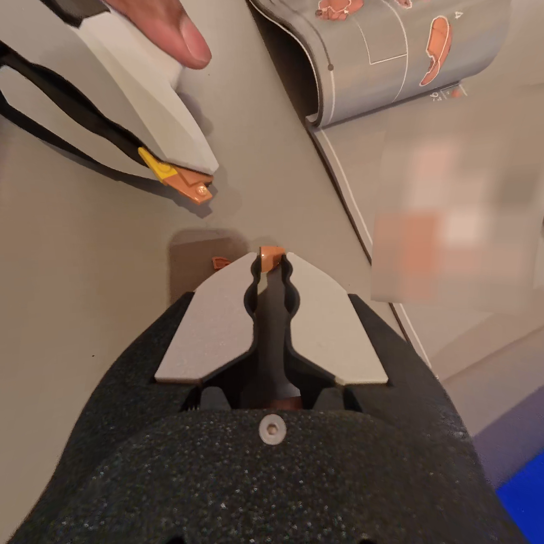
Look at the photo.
1. Determine whether the spot at pixel [255, 415] or the spot at pixel [259, 44] is closer to the camera.
the spot at pixel [255, 415]
2. Report the depth value at the spot at pixel [210, 161]. Round it.
~4 inches
3. farther from camera: the spot at pixel [463, 86] or the spot at pixel [358, 377]?
the spot at pixel [463, 86]
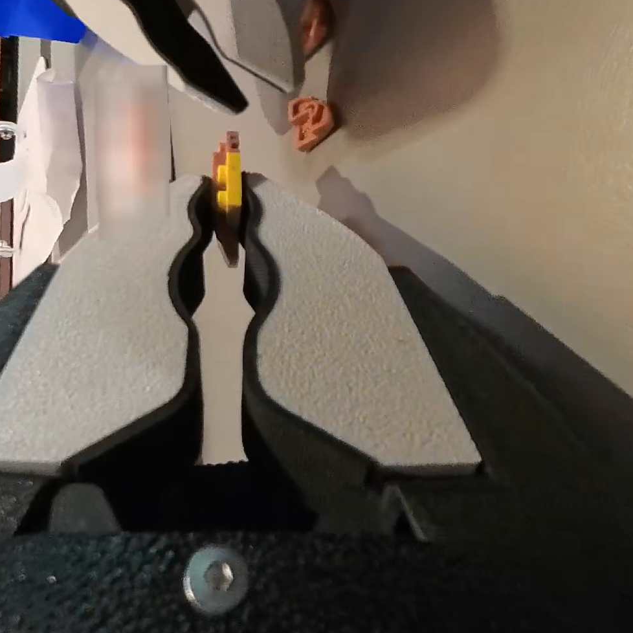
4. Determine whether the spot at pixel [584, 189] or the spot at pixel [360, 112] is closer to the camera.
the spot at pixel [584, 189]
5. Report the depth value at the spot at pixel [331, 385]. Round it.
~3 inches
6. farther from camera: the spot at pixel [254, 127] or the spot at pixel [369, 432]?
the spot at pixel [254, 127]
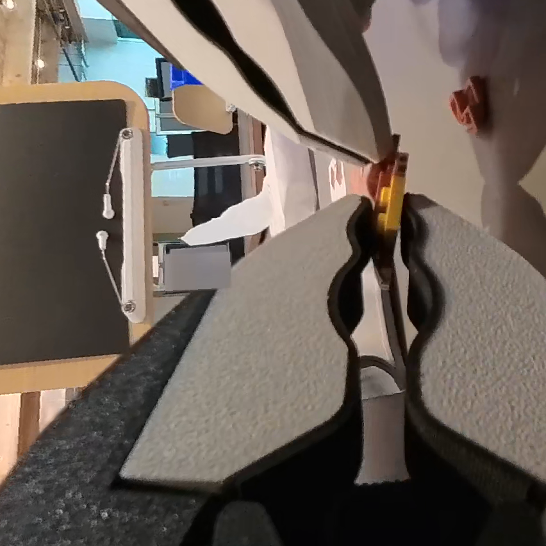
7. Determine whether the spot at pixel [457, 125] or the spot at pixel [263, 51] is closer to the camera.
the spot at pixel [263, 51]
8. Report the depth value at the spot at pixel [520, 100]. Round it.
~5 inches
9. farther from camera: the spot at pixel [387, 213] or the spot at pixel [214, 418]?
the spot at pixel [387, 213]
